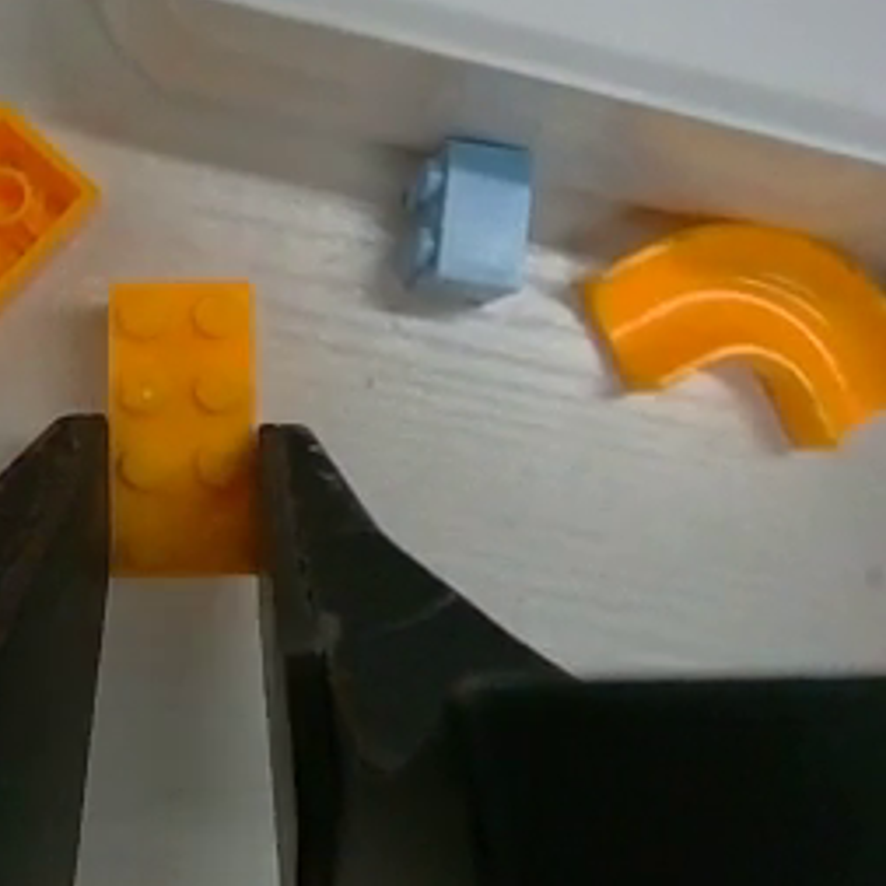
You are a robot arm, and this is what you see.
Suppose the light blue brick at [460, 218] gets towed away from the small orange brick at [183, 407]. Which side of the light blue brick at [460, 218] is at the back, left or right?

left

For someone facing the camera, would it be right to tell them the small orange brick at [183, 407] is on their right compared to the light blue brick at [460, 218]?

yes

